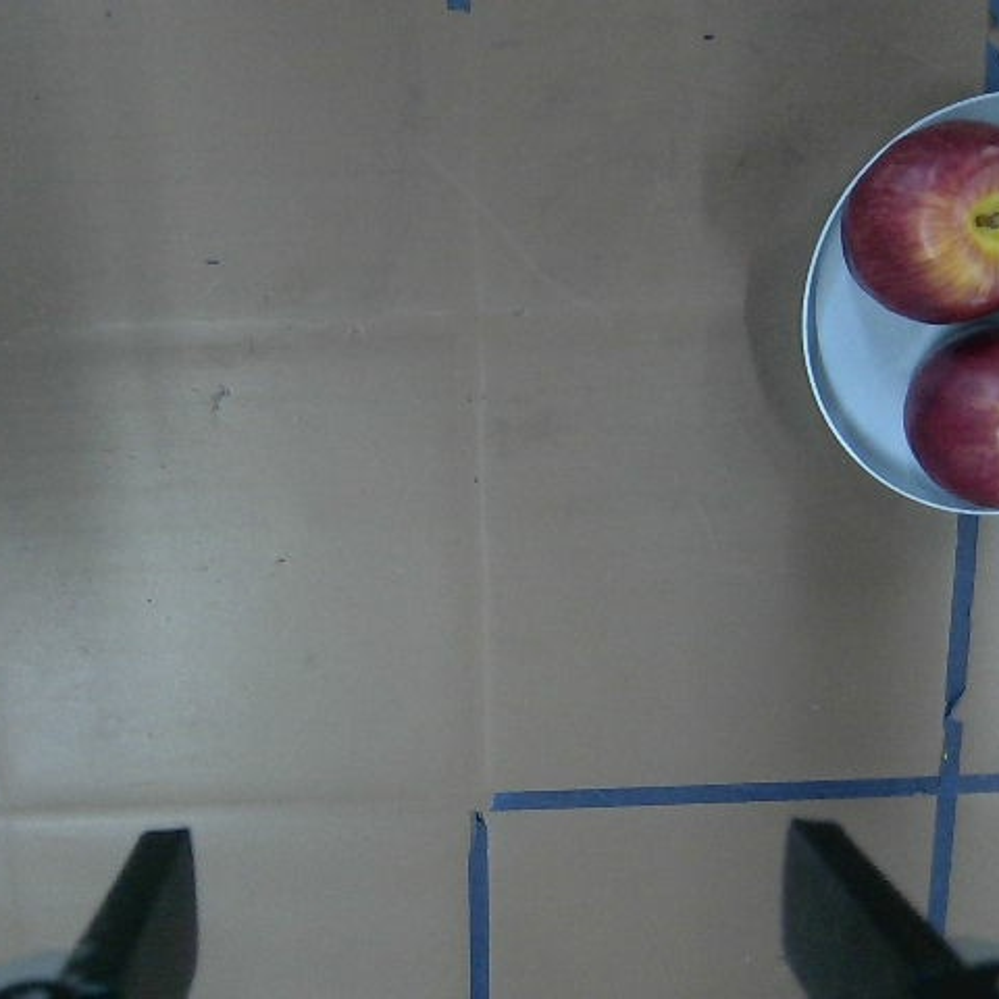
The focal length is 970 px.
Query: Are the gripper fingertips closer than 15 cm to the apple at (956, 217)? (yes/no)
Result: No
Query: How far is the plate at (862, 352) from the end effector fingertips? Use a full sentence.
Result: Distance from the claw tips to the plate at (862, 352) is estimated at 36 cm.
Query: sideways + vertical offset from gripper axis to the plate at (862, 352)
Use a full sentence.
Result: The alignment correction needed for the plate at (862, 352) in the gripper frame is 19 cm to the right and 9 cm up.
